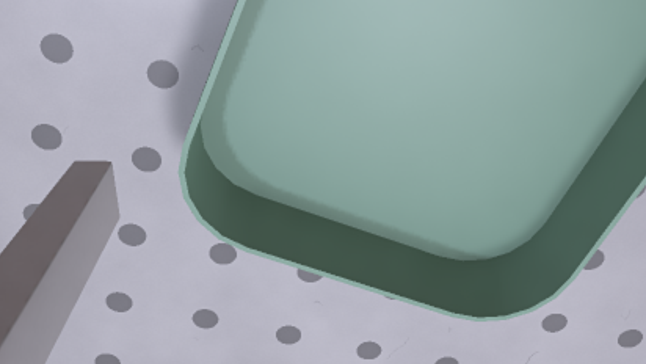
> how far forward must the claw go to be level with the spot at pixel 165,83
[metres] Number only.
0.149
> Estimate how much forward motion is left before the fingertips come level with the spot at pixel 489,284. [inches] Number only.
5.4
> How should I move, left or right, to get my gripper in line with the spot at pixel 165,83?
left
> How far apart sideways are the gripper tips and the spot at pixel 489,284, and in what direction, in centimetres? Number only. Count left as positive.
-4.8
